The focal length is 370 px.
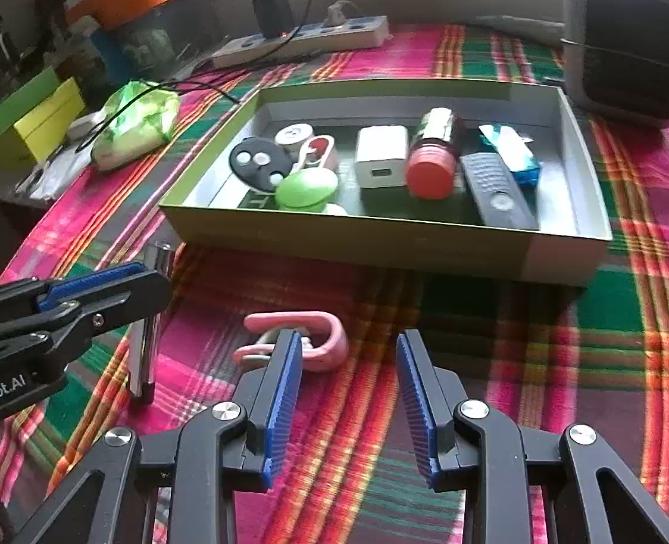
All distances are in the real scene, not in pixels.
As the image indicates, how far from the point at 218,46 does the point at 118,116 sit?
1.246 feet

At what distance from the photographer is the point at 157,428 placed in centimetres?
15.3

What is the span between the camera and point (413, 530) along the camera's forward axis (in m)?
0.108

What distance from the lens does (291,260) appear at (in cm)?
19.9

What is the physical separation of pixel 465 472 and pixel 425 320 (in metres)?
0.097

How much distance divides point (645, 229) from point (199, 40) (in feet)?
2.446

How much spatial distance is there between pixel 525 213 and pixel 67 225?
1.264 ft

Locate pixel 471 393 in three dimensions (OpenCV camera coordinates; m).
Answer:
(0.055, 0.050, 0.136)

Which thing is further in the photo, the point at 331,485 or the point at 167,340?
the point at 167,340

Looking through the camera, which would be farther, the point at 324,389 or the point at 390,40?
the point at 390,40

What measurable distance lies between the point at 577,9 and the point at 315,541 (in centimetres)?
35.2

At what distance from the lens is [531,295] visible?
6.07 inches

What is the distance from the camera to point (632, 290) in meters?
0.138

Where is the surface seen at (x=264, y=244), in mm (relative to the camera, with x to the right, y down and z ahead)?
(-38, -15, 198)

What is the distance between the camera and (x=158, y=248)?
152 mm

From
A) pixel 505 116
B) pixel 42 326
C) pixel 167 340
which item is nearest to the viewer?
pixel 42 326

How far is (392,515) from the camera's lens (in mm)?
113

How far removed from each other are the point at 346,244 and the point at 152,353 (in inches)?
4.25

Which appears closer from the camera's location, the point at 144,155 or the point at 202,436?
the point at 202,436

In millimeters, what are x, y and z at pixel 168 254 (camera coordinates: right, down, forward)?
(-76, -7, 155)

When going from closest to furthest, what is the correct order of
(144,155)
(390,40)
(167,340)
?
(167,340) → (144,155) → (390,40)

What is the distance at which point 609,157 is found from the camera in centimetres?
19.5

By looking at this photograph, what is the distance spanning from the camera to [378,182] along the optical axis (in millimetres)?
215
